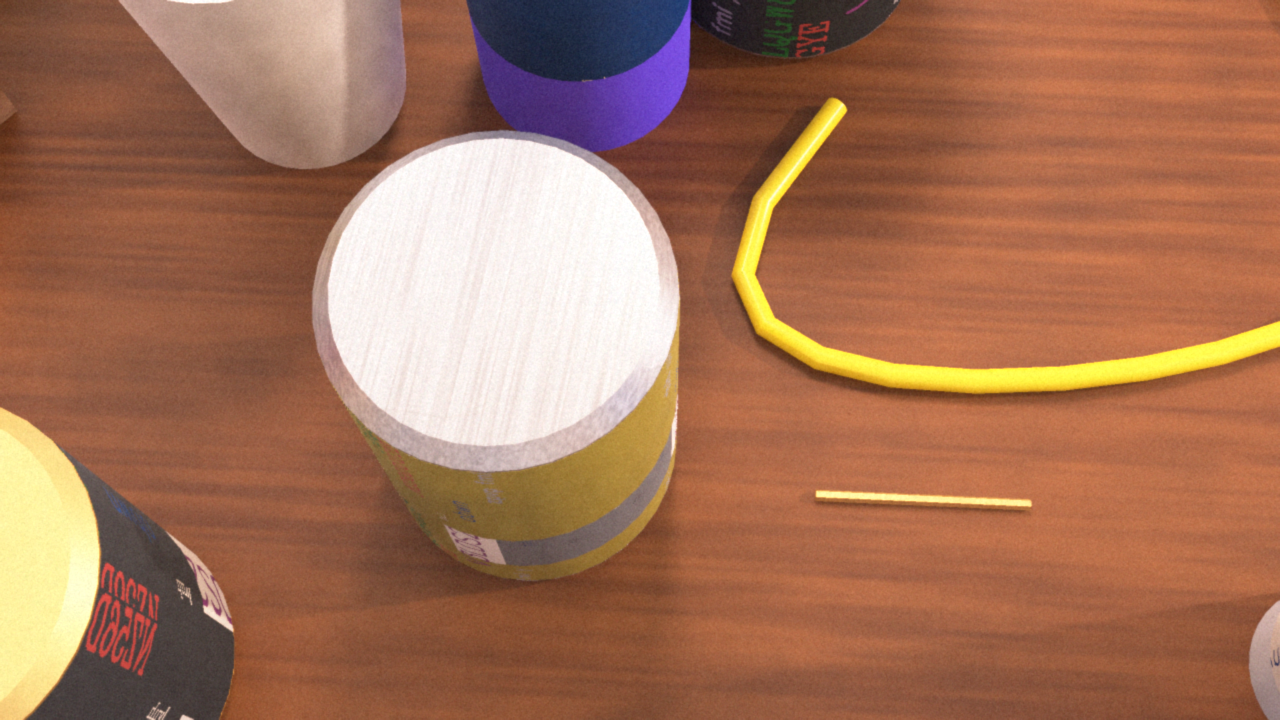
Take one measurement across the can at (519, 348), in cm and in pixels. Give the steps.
Physical span ≈ 7.2 cm
Endpoints: (367, 442), (673, 255)
Span in pixels = √((673 - 367)² + (442 - 255)²) = 359 px
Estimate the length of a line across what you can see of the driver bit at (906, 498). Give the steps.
Physical span ≈ 5.5 cm
Endpoints: (815, 495), (1030, 504)
Span in pixels = √((1030 - 815)² + (504 - 495)²) = 215 px
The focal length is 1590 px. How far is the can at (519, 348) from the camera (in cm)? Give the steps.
Distance = focal length · physical span / span in pixels = 1590 · 7.2 / 359 = 31.9 cm
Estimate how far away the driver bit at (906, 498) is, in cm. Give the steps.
Distance = focal length · physical span / span in pixels = 1590 · 5.5 / 215 = 40.7 cm
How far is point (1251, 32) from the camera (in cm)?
45.8
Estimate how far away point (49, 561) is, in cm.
29.8
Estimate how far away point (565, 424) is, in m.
0.306
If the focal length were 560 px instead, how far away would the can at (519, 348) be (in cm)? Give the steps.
Distance = focal length · physical span / span in pixels = 560 · 7.2 / 359 = 11.2 cm
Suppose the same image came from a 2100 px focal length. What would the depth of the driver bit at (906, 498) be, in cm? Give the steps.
Distance = focal length · physical span / span in pixels = 2100 · 5.5 / 215 = 53.7 cm
